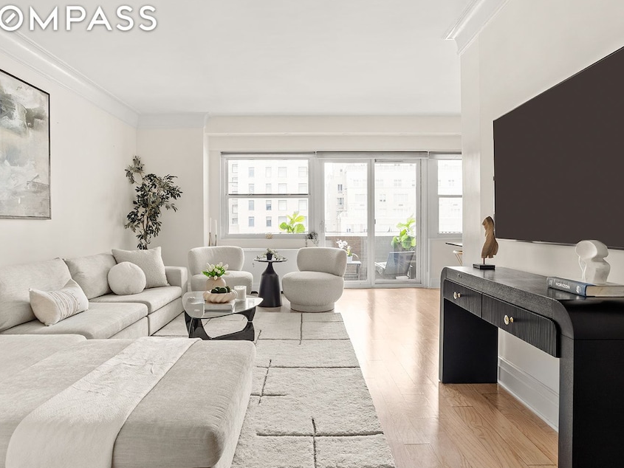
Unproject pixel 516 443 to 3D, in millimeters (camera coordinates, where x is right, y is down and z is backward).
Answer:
(1008, 1031, -2314)

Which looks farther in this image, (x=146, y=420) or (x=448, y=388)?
(x=448, y=388)

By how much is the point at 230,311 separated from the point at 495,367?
2.00m

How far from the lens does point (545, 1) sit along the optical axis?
8.48ft

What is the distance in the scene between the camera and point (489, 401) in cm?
289

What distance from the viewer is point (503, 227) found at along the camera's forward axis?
10.1ft

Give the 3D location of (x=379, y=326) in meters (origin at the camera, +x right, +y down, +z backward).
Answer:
(0.72, 0.98, -4.98)

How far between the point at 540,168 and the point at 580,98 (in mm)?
474

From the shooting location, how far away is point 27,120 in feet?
13.8

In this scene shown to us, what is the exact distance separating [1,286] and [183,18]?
2344 mm

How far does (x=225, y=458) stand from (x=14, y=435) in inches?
28.8

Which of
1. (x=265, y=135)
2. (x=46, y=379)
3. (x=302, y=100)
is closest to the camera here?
(x=46, y=379)

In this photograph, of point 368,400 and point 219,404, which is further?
point 368,400

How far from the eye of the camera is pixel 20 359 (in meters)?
2.52

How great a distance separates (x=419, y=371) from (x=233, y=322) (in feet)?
7.20

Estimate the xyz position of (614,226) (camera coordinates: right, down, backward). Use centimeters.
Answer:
(126, -3, -195)

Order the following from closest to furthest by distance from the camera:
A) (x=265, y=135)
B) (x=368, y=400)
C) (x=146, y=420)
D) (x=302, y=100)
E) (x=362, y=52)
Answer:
1. (x=146, y=420)
2. (x=368, y=400)
3. (x=362, y=52)
4. (x=302, y=100)
5. (x=265, y=135)

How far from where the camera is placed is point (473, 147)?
358cm

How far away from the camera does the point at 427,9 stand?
140 inches

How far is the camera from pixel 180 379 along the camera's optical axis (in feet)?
6.84

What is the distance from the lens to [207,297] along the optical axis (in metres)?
3.98

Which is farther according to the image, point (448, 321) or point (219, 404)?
point (448, 321)

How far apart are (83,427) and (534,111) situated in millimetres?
2619
